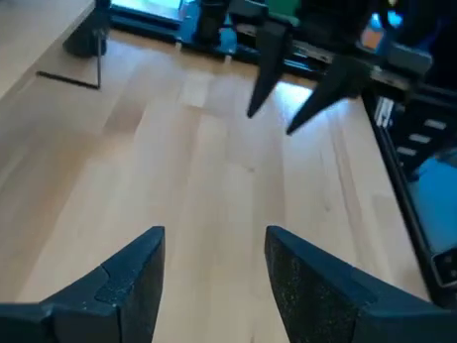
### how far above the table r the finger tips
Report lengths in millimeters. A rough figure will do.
245

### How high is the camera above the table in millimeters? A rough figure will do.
338

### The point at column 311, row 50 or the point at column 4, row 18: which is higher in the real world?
point at column 311, row 50

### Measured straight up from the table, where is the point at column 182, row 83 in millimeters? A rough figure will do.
0

